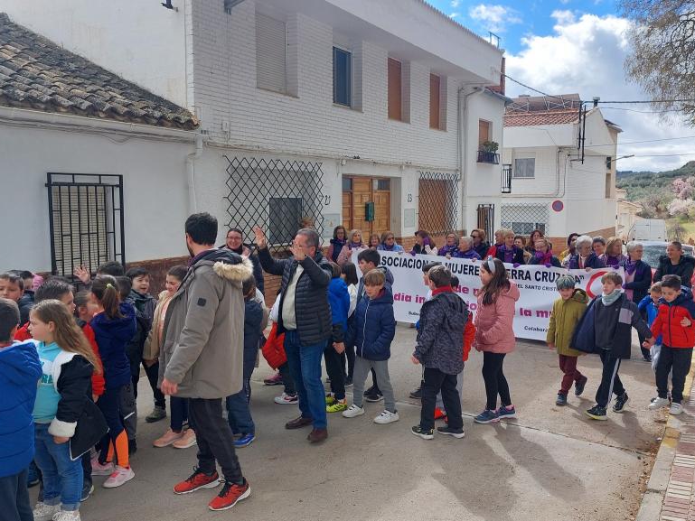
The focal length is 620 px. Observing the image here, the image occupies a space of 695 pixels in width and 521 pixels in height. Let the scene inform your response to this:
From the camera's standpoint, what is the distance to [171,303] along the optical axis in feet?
13.6

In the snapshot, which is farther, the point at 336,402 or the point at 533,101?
the point at 533,101

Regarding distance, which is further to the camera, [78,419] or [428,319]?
[428,319]

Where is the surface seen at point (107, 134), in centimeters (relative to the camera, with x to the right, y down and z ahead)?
(-306, -160, 803)

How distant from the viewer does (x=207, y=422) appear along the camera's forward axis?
420 centimetres

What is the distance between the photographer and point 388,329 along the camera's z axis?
569cm

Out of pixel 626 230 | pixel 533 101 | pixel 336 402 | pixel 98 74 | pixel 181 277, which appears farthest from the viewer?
pixel 626 230

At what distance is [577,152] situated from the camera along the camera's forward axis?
27.2 meters

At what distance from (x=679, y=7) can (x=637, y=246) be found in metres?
6.34

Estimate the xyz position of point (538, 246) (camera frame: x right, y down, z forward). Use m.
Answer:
(3.06, -0.23, 9.77)

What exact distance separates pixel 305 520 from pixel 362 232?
960 centimetres

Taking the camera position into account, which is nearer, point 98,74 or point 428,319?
point 428,319

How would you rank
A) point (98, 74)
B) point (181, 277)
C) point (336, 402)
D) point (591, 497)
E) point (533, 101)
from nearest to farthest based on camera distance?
point (591, 497) < point (181, 277) < point (336, 402) < point (98, 74) < point (533, 101)

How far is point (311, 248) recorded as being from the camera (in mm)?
5070

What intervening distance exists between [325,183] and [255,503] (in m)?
8.13

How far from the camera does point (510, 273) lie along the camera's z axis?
8892 millimetres

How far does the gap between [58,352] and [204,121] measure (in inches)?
237

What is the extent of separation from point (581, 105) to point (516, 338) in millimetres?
19567

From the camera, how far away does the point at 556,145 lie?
26606 mm

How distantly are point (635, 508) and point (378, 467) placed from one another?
1889mm

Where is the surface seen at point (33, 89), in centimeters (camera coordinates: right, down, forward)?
(-366, -200, 740)

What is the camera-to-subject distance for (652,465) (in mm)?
4899

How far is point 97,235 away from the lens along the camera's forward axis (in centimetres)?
815
